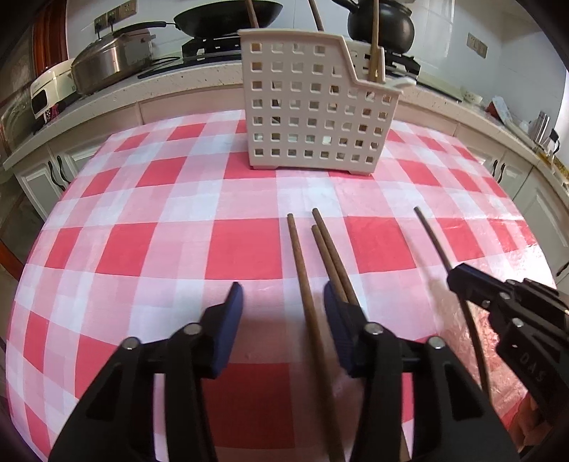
Depth-wise, how much farther is point [172, 240] than point [219, 318], in inches? No need to be exact.

Measured from the camera, point [172, 240] sits behind point [219, 318] by 3 inches.

quick check: point [302, 362] or point [451, 193] closer to cam?

Between point [302, 362] and point [451, 193], the one that comes first in depth is point [302, 362].

Of the two, point [469, 199] and point [159, 219], which one is farther back?

Of point [469, 199] and point [159, 219], the one sitting further away is point [469, 199].

Looking at this photo, what's the depth of point [255, 214], in inches? No need to be exact.

Relative to the camera, point [255, 214] sits at a depth of 7 inches.

